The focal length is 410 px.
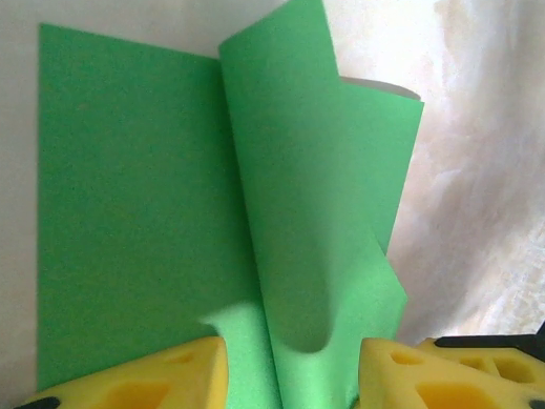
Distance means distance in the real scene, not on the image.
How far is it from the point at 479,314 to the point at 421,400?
0.20 metres

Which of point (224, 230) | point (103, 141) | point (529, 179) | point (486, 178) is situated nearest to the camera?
point (103, 141)

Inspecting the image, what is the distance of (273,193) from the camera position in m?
0.08

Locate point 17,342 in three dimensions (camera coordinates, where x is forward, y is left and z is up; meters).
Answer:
(0.063, 0.039, -0.021)

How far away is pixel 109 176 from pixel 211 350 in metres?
0.04

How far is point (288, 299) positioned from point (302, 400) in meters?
0.03

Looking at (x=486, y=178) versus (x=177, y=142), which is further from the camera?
(x=486, y=178)

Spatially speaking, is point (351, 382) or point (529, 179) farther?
point (529, 179)

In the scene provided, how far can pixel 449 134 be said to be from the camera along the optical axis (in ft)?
0.45

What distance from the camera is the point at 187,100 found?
0.07 metres

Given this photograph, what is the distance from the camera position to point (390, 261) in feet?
0.45

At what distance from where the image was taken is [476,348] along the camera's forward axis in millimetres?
139

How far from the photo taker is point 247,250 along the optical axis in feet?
0.29

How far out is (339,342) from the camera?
4.22 inches

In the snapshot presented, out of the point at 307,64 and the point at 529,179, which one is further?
the point at 529,179

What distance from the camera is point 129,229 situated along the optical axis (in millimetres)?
70

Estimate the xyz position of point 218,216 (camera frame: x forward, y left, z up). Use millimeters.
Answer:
(81, 10, -2)

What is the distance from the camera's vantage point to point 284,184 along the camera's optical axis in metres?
0.08

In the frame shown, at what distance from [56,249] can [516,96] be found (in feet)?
0.58

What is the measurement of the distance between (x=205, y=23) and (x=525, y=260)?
0.28 metres

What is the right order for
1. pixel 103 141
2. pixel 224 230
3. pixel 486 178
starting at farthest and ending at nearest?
pixel 486 178 → pixel 224 230 → pixel 103 141

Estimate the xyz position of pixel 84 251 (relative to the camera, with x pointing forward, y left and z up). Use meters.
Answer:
(0.066, 0.029, -0.007)

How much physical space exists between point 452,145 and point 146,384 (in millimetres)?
120
